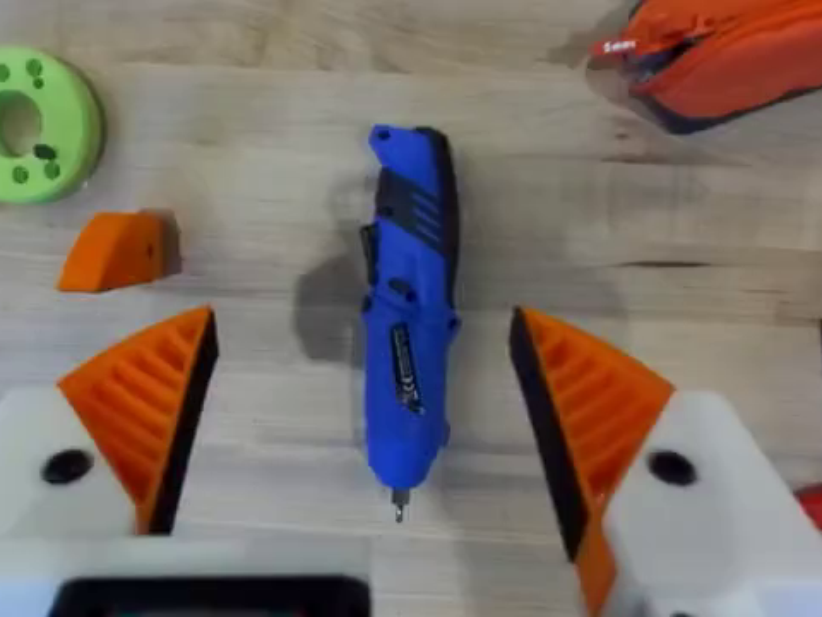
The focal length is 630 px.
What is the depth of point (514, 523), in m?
0.39
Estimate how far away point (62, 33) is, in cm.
36.7
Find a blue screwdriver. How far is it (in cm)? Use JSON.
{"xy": [410, 326], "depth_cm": 33.8}
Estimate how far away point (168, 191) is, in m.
0.38
